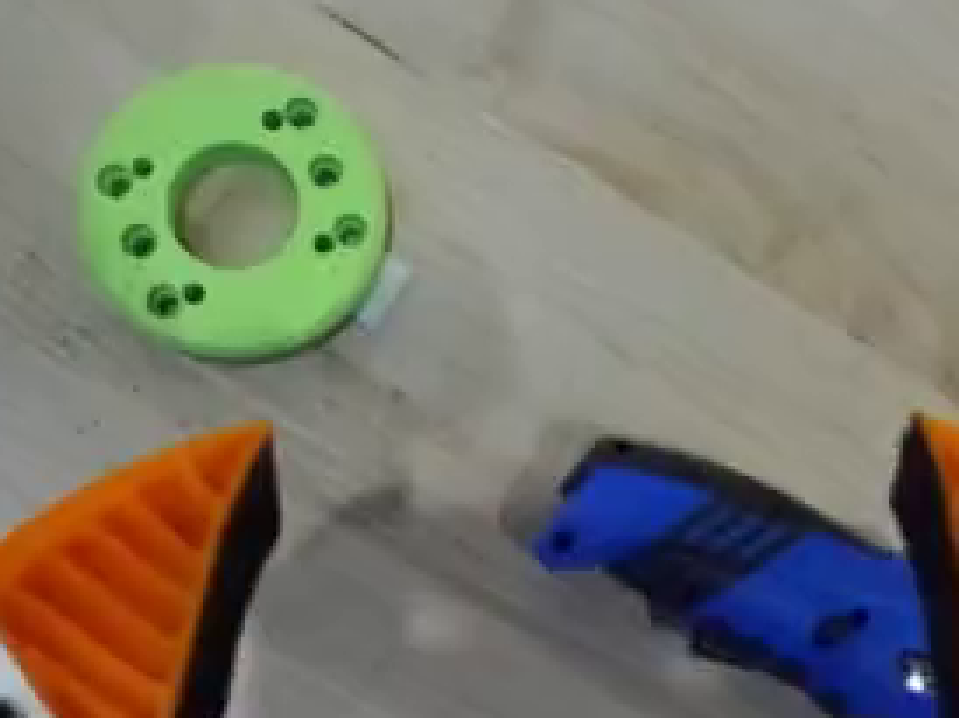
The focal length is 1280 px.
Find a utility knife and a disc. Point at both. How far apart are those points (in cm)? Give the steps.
Utility knife: pixel (733, 579), depth: about 36.9 cm
Disc: pixel (236, 211), depth: about 39.4 cm
Gap across the image: about 18.5 cm
Depth gap = 39.4 - 36.9 = 2.5 cm
Straight-line distance = sqrt(gap across the image^2 + depth gap^2) = sqrt(18.5^2 + 2.5^2) = 18.7 cm
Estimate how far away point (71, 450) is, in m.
0.382
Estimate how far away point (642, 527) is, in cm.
36.7
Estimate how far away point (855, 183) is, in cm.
42.8
